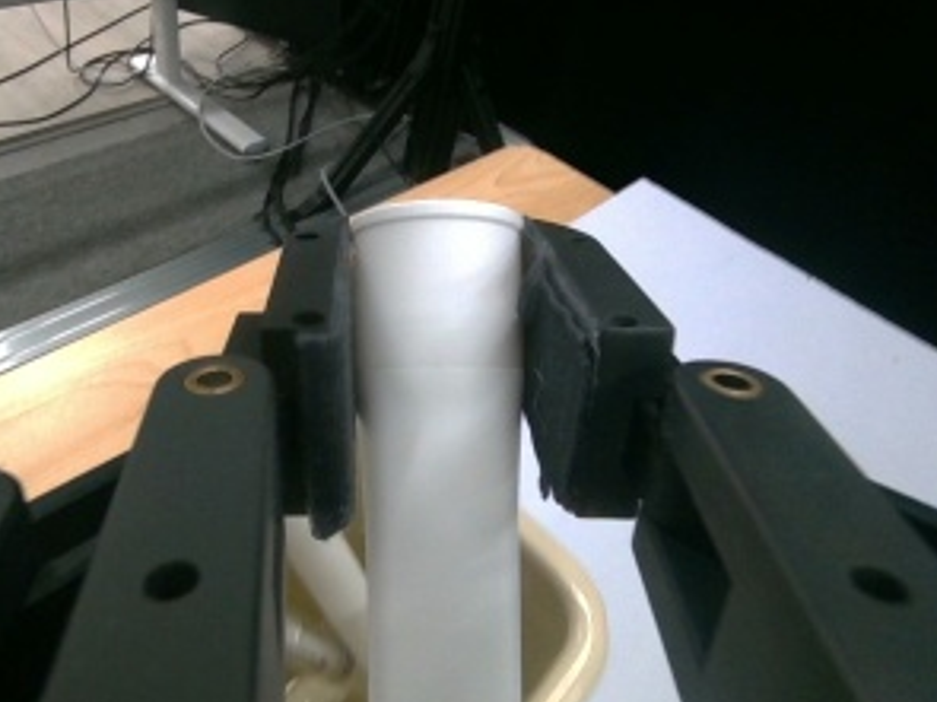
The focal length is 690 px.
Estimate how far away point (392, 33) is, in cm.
158.9
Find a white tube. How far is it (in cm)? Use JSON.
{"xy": [436, 265], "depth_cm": 9.7}
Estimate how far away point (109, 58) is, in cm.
179.7
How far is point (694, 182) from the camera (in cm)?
113.1
